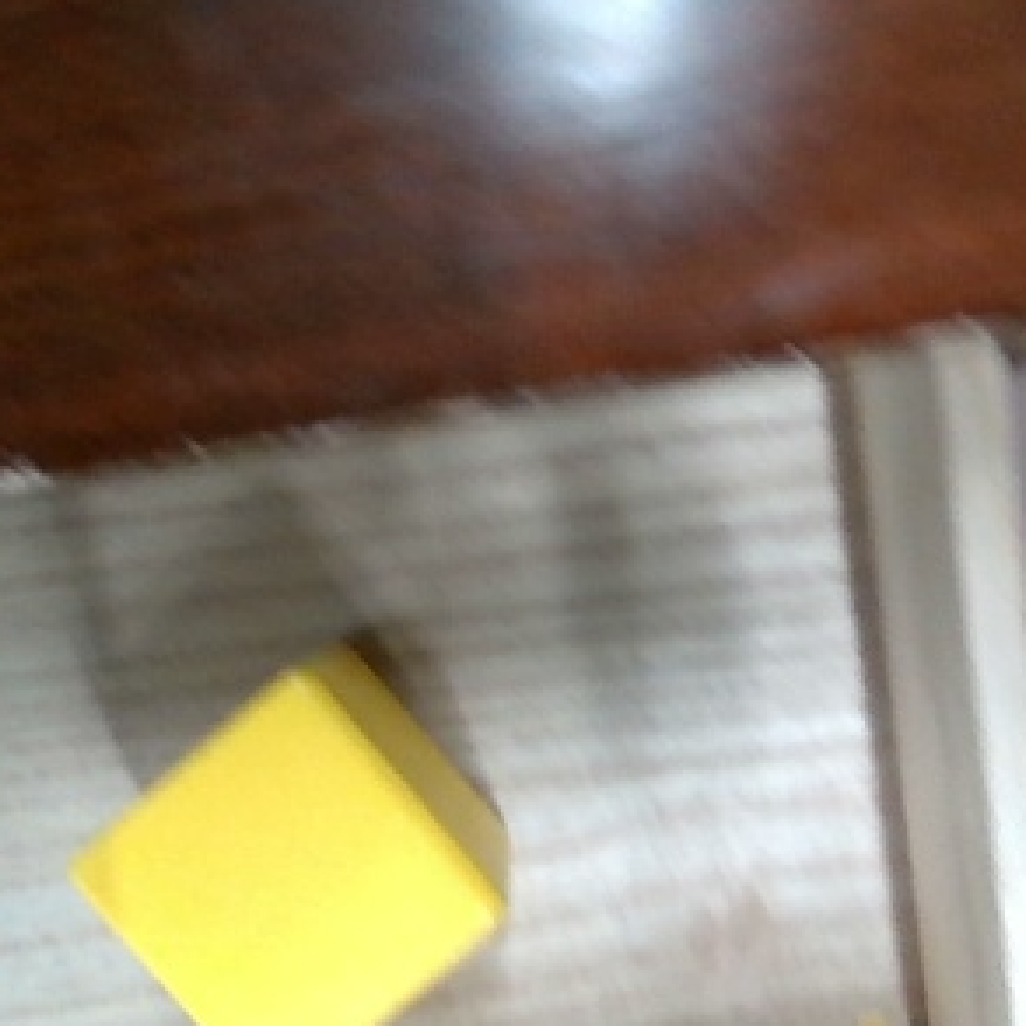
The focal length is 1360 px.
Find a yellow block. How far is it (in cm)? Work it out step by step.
Pixel: (309, 866)
Edge pixels: (199, 750), (416, 998)
Size in the image = sqrt((416 - 199)^2 + (998 - 750)^2) = 330 px
Real size: about 5.0 cm
Distance = focal length * real size / size in the image = 1360 * 5.0 / 330 = 20.6 cm
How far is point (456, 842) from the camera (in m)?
0.213
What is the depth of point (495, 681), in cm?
25.4
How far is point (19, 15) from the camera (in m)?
0.156
